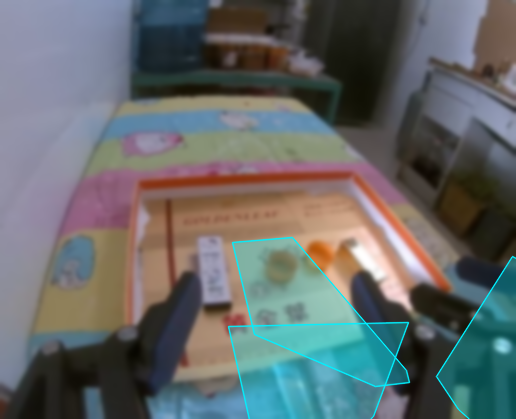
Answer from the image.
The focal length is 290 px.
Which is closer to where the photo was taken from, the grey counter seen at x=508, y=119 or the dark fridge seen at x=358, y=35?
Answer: The grey counter, it seems.
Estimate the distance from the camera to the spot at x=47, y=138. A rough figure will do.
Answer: The depth is 10 in.
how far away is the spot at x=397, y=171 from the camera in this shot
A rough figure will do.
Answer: It's roughly 65 in from the lens.
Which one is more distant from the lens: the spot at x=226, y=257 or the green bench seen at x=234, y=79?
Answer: The green bench seen at x=234, y=79 is deeper.
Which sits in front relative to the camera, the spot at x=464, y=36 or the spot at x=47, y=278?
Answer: It looks like the spot at x=47, y=278 is nearer.
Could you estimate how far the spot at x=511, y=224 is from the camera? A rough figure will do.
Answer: It's 34 in away.
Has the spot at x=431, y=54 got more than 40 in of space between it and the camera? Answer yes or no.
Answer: Yes.
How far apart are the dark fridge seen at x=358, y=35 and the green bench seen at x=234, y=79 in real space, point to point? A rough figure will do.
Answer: 55 in
